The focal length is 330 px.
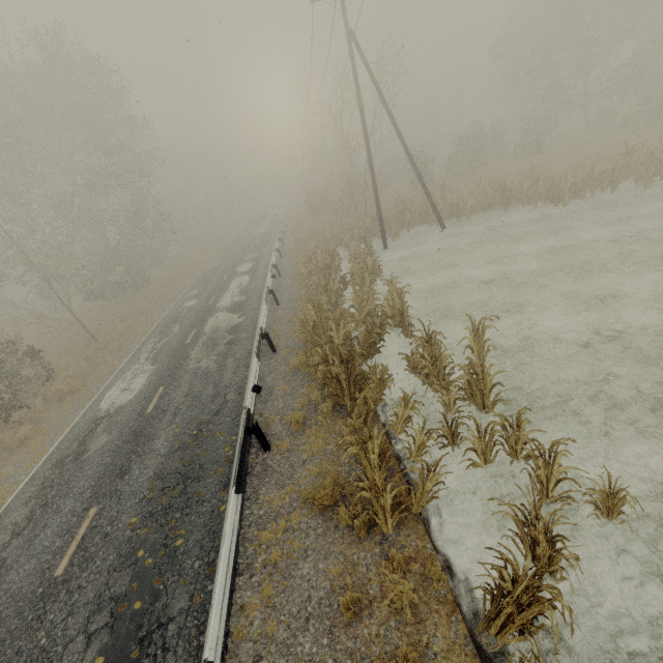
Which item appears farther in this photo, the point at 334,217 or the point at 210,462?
the point at 334,217

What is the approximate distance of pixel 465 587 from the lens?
5051 millimetres

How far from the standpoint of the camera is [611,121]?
28.3 m

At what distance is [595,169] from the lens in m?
16.7

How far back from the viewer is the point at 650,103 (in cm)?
2505

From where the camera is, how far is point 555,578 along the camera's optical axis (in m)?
4.71

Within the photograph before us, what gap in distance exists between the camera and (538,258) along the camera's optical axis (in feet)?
45.6

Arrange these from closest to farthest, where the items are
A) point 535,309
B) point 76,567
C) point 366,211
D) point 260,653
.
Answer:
1. point 260,653
2. point 76,567
3. point 535,309
4. point 366,211

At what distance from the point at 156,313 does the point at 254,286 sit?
7941 mm

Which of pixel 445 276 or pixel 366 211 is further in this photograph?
pixel 366 211

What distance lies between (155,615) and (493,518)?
603 cm

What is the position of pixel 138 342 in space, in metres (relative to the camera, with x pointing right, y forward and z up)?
(-11.12, 19.08, -0.63)

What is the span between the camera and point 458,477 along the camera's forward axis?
6.86 m

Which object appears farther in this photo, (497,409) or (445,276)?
(445,276)

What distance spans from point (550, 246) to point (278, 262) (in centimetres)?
1749

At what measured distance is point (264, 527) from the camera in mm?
6551

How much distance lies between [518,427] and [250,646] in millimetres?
5565

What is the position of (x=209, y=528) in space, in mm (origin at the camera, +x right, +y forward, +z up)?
(-2463, 6707, -3993)

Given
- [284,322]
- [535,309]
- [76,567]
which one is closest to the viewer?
[76,567]

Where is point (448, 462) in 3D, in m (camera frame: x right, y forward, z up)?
(2.54, 7.21, -2.85)

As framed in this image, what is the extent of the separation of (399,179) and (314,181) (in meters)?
10.9
